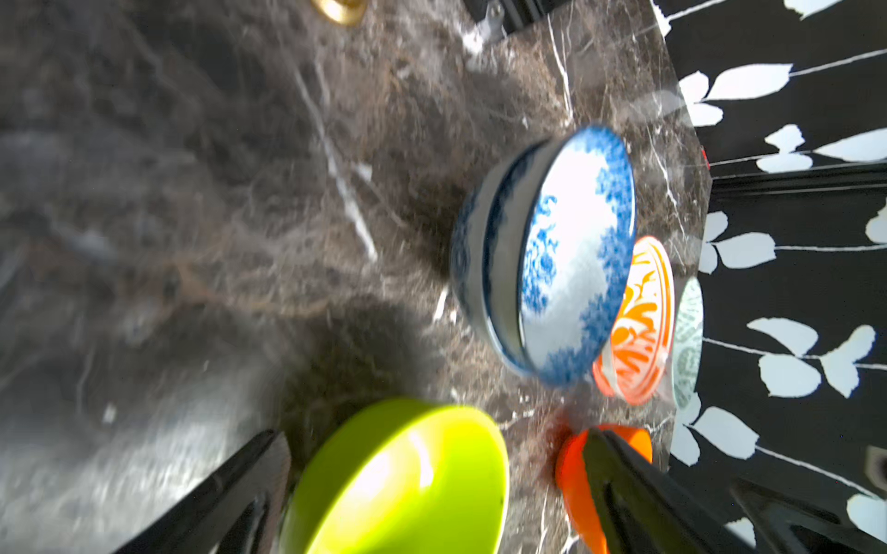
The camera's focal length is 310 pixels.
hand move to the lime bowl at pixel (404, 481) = left: 0.017 meters, down: 0.088 meters and forward: 0.041 meters
